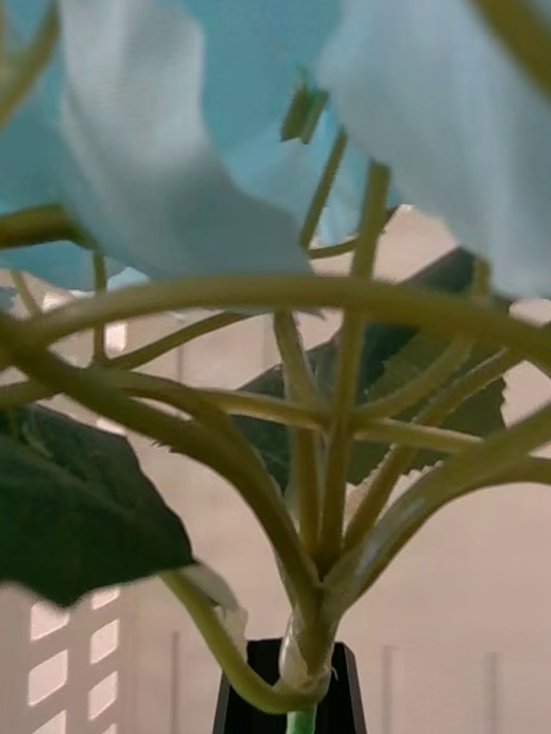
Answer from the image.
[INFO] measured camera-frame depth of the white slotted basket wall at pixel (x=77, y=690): 0.236 m
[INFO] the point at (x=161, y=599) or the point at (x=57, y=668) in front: The point at (x=57, y=668)
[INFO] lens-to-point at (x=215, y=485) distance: 0.279 m
